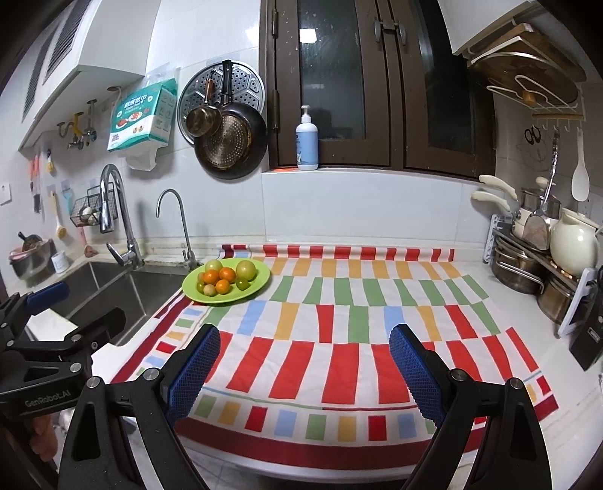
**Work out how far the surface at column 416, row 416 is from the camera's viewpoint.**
Approximately 222 mm

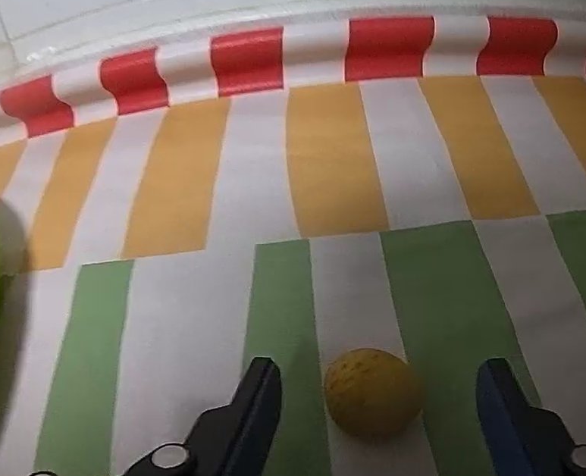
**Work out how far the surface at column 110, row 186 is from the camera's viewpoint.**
Approximately 219 mm

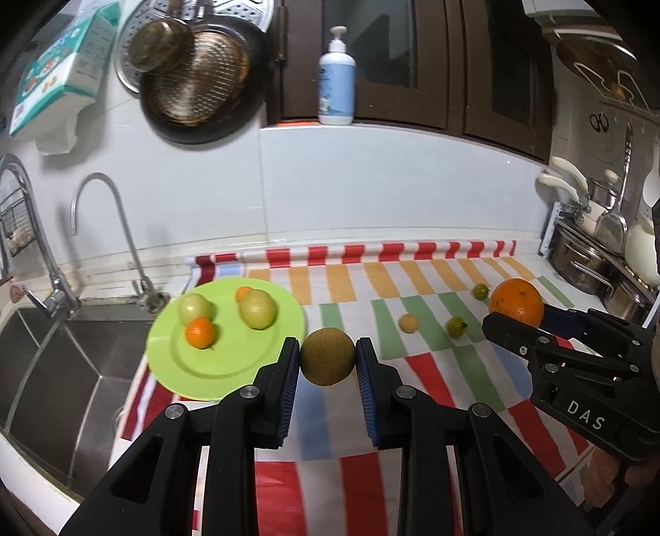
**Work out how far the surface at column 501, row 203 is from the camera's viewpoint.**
Approximately 463 mm

